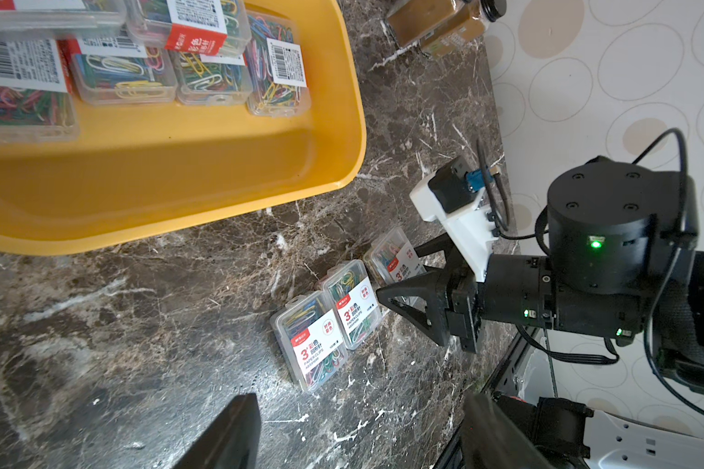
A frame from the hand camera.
Where does the yellow tub at <166, 168> sit laterally compared with the fingertips?
13.3cm left
What's the approach-axis offset to the yellow tub at <166, 168> from the fingertips?
about 14.7cm
